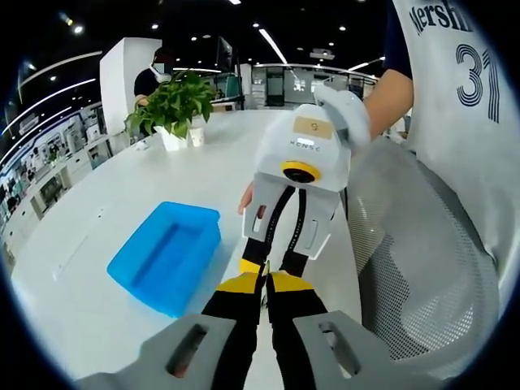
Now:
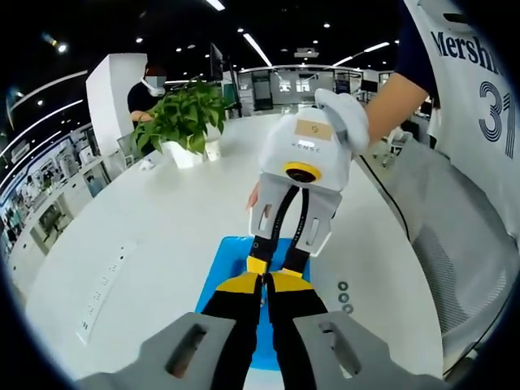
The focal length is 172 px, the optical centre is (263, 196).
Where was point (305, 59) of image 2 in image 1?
[321, 61]
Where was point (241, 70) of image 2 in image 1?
[256, 64]
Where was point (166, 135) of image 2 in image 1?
[154, 120]
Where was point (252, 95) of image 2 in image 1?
[264, 90]
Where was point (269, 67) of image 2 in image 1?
[284, 64]
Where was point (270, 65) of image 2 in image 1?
[285, 62]
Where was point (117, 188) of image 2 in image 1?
[111, 166]
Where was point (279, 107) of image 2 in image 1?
[291, 105]
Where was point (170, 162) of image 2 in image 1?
[161, 144]
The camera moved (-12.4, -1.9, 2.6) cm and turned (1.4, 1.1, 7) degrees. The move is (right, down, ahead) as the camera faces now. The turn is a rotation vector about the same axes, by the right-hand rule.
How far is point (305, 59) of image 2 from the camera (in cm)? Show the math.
Match in image 1: (321, 61)
Lens distortion: too large to triangulate
Depth by eye: about 433.8 cm
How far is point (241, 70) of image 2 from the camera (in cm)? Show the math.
Match in image 1: (256, 64)
Lens distortion: too large to triangulate
Depth by eye: about 491.3 cm
